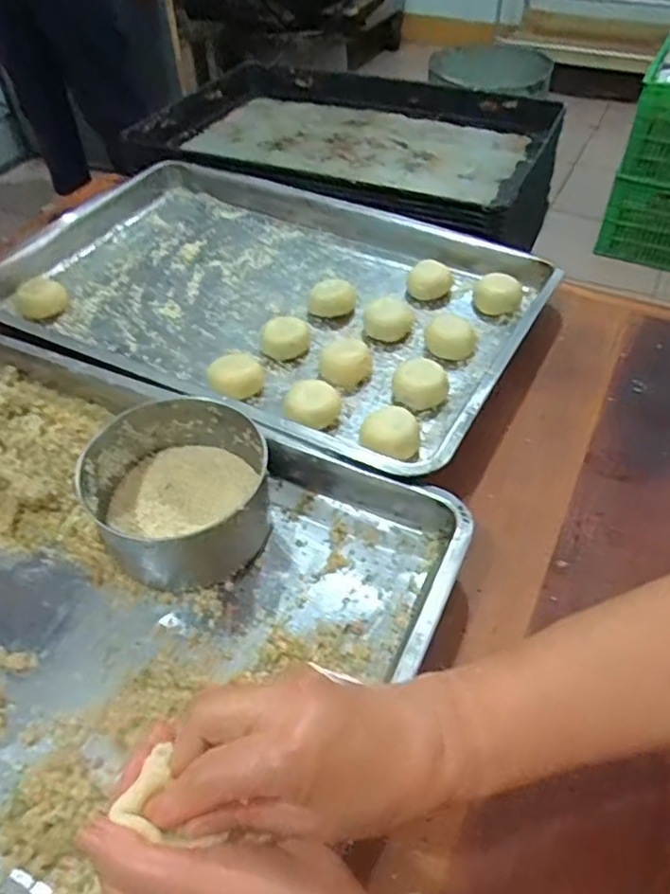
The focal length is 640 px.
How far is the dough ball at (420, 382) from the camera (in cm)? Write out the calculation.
Endpoints: (391, 385), (449, 385)
Physical span ≈ 5.7 cm
Span in pixels = 449 - 391 = 58 px
Distance from the camera = focal length · physical span / span in pixels = 640 · 5.7 / 58 = 62.9 cm
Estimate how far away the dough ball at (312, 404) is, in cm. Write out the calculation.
Endpoints: (283, 404), (342, 404)
Physical span ≈ 5.6 cm
Span in pixels = 342 - 283 = 59 px
Distance from the camera = focal length · physical span / span in pixels = 640 · 5.6 / 59 = 60.7 cm
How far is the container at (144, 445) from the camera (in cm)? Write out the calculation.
Endpoints: (75, 489), (268, 489)
Physical span ≈ 15.7 cm
Span in pixels = 268 - 75 = 193 px
Distance from the camera = focal length · physical span / span in pixels = 640 · 15.7 / 193 = 52.1 cm
